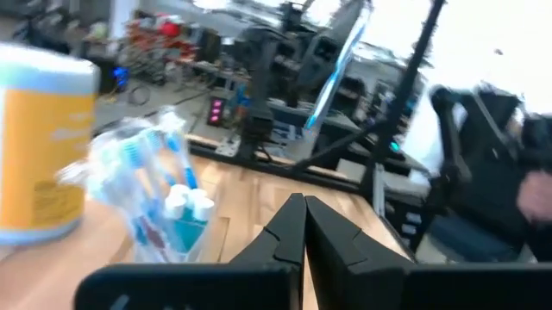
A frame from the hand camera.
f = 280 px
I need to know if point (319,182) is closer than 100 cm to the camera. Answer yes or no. Yes.
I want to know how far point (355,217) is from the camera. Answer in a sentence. The depth of point (355,217) is 65.4 cm.
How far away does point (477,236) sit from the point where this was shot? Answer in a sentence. The distance from the camera to point (477,236) comes out to 152.0 cm.
